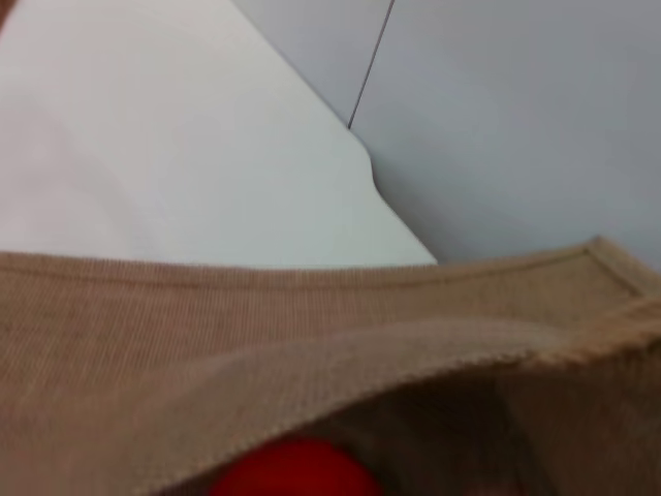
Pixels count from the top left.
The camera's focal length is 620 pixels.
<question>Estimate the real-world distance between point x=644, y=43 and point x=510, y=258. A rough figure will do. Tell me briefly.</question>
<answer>The distance from point x=644, y=43 to point x=510, y=258 is 15 cm.</answer>
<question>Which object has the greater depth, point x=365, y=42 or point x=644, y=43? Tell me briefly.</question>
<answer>Of the pair point x=365, y=42 and point x=644, y=43, the one farther out is point x=365, y=42.</answer>
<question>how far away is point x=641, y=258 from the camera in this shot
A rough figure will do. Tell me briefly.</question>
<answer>Seen from the camera, point x=641, y=258 lies at a depth of 35 cm.</answer>
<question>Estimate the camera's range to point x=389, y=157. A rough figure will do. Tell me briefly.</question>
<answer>Seen from the camera, point x=389, y=157 lies at a depth of 49 cm.</answer>
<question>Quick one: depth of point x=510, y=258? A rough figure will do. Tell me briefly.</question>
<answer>Point x=510, y=258 is at a depth of 40 cm.</answer>
